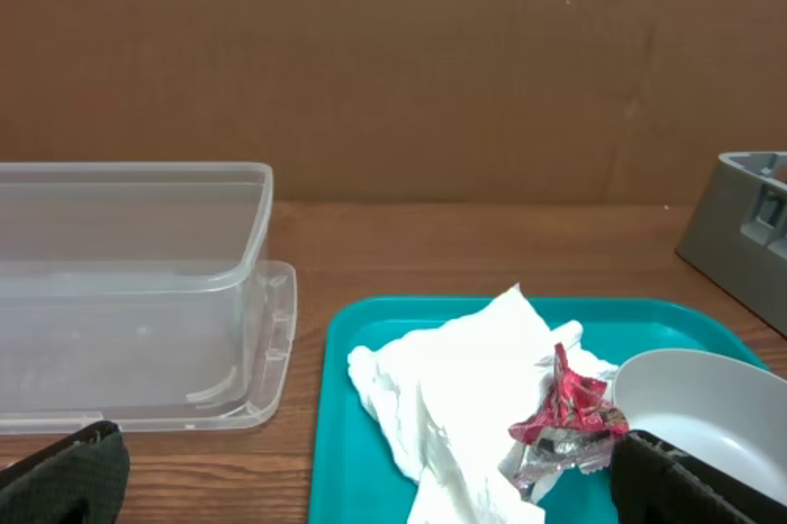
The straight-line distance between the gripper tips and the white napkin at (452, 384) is 23 centimeters.
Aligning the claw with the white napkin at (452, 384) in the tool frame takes 5 centimeters right and 13 centimeters down.
